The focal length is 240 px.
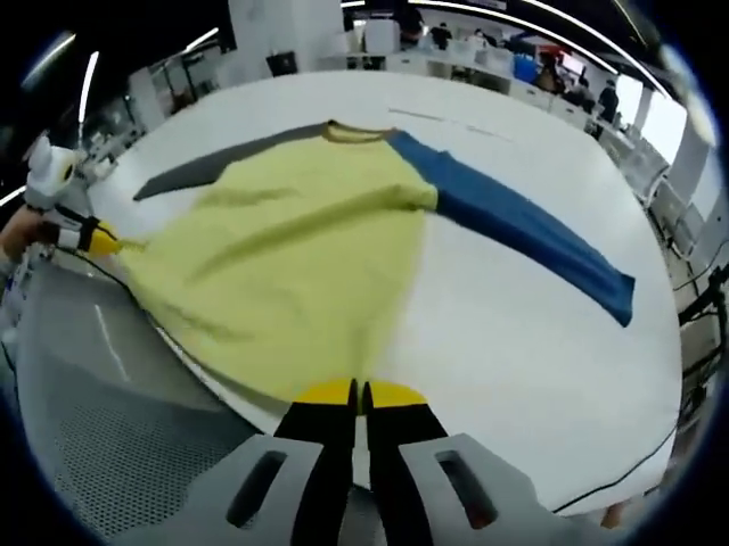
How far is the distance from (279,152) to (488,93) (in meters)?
0.831

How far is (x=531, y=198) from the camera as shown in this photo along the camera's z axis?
0.863ft

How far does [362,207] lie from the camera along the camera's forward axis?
241 mm

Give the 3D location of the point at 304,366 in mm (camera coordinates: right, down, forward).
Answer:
(-38, 64, 153)

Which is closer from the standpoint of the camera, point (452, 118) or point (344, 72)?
point (452, 118)

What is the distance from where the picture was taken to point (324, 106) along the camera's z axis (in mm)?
492

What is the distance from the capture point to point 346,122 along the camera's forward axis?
16.19 inches

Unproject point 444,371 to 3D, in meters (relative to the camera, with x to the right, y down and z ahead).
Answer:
(0.062, 0.071, 0.158)

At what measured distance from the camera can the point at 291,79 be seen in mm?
858

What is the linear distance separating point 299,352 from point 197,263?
0.151m

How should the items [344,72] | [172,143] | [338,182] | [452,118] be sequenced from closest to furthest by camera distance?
1. [338,182]
2. [452,118]
3. [172,143]
4. [344,72]

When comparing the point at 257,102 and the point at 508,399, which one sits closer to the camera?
the point at 508,399

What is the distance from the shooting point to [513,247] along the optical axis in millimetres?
217

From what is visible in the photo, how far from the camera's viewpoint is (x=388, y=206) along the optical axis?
244 millimetres

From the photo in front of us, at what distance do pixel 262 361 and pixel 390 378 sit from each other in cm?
9.2

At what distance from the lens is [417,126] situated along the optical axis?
0.388 meters

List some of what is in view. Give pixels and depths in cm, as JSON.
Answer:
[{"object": "shirt", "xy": [296, 262], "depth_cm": 21.5}]

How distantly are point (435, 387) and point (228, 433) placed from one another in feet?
0.533
